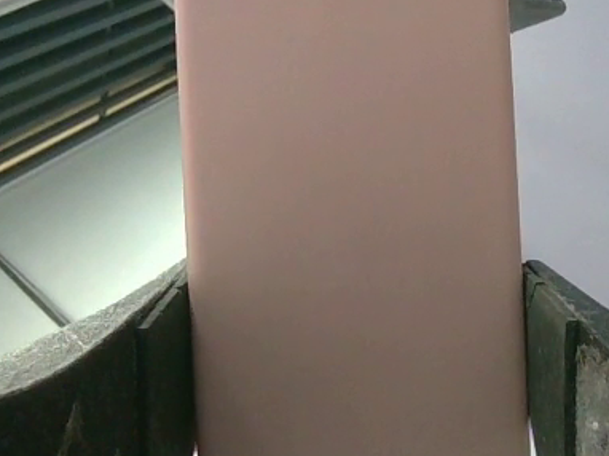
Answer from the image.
true distance the spot at pixel <357, 19> to the spot at pixel <405, 380>: 7 cm
true distance the spot at pixel <66, 290> to the spot at pixel <313, 172>: 275 cm
true distance the spot at pixel <209, 455> to the spot at pixel <104, 42>: 310 cm
camera range to the spot at pixel <209, 455>: 13 cm
the spot at pixel <66, 290> camera range: 269 cm
